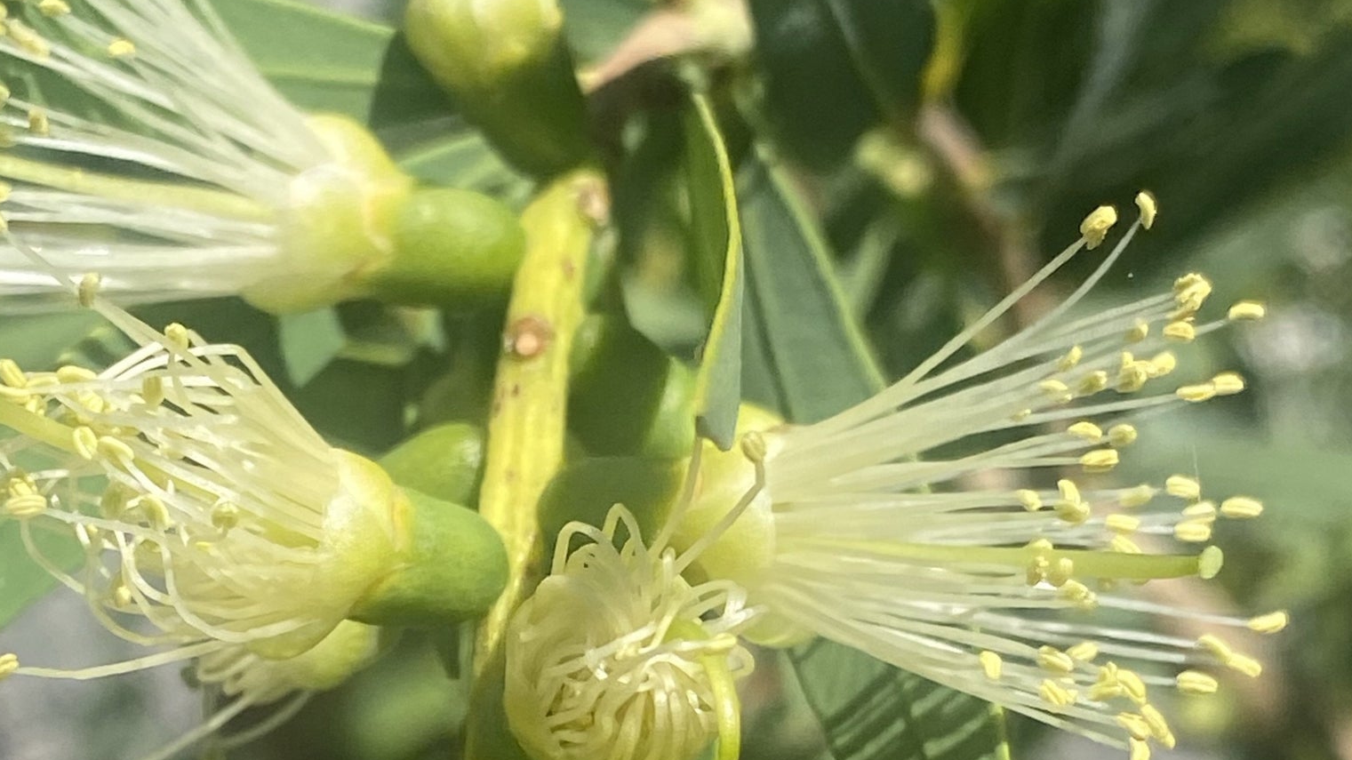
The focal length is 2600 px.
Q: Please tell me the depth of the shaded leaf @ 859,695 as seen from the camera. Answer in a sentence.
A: The shaded leaf @ 859,695 has a depth from the camera of 10.0 cm.
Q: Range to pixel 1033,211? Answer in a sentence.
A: Looking through the camera, pixel 1033,211 is about 13.6 cm away.
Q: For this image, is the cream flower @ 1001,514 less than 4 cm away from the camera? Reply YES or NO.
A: NO
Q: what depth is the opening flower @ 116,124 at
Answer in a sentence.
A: The image puts the opening flower @ 116,124 at a depth of 10.7 cm.
